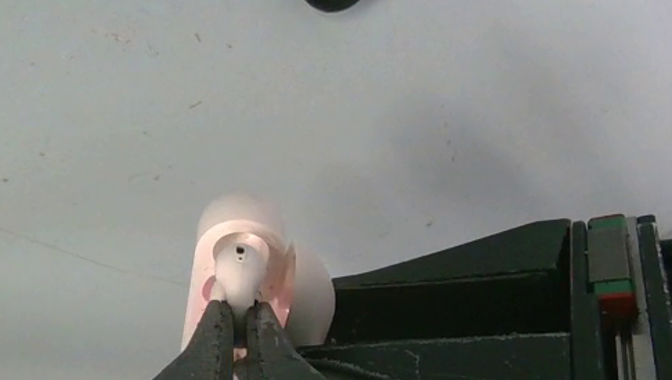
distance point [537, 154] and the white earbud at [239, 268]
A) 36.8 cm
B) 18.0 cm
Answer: A
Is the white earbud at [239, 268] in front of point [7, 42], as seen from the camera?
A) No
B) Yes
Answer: B
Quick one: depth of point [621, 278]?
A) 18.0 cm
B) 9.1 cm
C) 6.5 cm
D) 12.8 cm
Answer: D
